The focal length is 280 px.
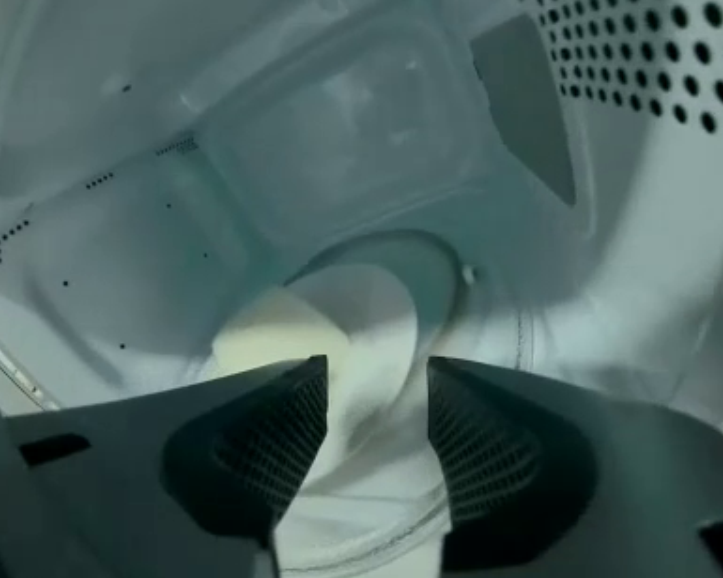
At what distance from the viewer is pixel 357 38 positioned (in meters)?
0.177

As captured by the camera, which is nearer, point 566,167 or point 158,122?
point 566,167

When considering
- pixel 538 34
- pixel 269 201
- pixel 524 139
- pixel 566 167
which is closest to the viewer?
pixel 538 34

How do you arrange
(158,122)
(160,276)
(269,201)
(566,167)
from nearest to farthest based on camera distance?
(566,167), (158,122), (160,276), (269,201)

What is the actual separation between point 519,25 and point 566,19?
0.031 meters

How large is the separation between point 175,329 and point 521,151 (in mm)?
298

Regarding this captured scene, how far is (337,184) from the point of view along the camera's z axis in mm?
281

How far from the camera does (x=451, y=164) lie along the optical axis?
246 millimetres

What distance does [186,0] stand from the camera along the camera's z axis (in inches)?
3.01

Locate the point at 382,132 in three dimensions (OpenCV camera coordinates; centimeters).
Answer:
(1.9, -14.7, 23.9)

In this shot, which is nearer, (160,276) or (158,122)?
(158,122)

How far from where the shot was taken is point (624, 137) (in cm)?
4.1

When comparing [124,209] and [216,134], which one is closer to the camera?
[124,209]

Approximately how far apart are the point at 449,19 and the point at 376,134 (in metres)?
0.124

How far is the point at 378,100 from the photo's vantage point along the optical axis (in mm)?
219

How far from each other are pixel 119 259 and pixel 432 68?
316mm

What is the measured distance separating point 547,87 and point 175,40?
0.184 m

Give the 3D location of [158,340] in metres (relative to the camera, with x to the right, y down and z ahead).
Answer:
(-0.173, 0.051, 0.220)

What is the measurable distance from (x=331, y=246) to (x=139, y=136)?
207mm

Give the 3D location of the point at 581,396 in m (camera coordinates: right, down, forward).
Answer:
(0.060, 0.033, 0.067)

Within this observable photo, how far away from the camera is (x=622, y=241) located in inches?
2.39

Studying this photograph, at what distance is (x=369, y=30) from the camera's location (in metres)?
0.172

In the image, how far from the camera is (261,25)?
129 millimetres
